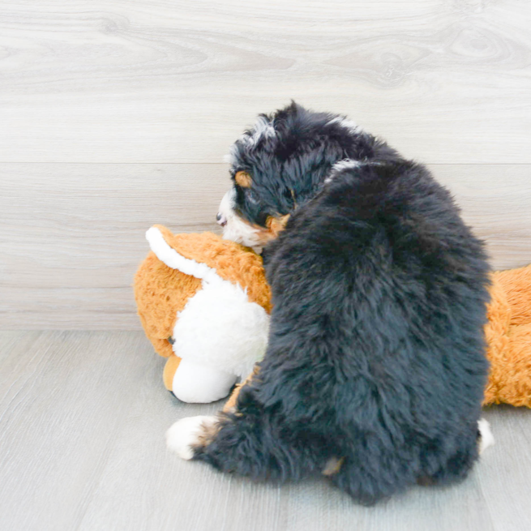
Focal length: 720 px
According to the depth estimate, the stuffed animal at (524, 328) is 0.634 meters from the camera.
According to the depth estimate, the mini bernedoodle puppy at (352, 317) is 0.509 meters from the camera.
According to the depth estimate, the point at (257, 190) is 0.574 meters from the camera.
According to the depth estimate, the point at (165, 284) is 0.613 meters from the camera.
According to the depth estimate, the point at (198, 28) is 0.657 meters from the camera.
